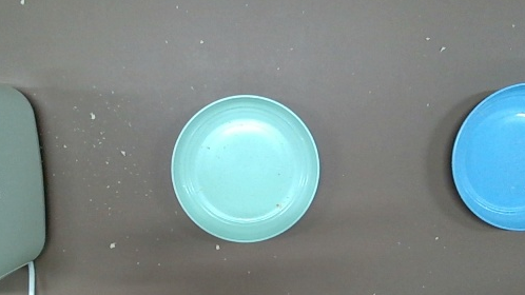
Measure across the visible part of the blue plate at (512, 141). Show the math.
Real span ≈ 19.3 cm
Edges: (511, 85), (511, 229)
Span in the image = 229 − 85 = 144 px
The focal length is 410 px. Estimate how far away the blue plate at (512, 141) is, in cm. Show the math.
Distance from the camera = focal length × real span ÷ span in the image = 410 × 19.3 ÷ 144 = 55.0 cm
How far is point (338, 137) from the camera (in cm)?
56.5
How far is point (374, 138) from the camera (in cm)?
56.4
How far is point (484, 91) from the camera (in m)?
0.55
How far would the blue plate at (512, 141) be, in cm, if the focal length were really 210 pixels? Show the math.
Distance from the camera = focal length × real span ÷ span in the image = 210 × 19.3 ÷ 144 = 28.1 cm
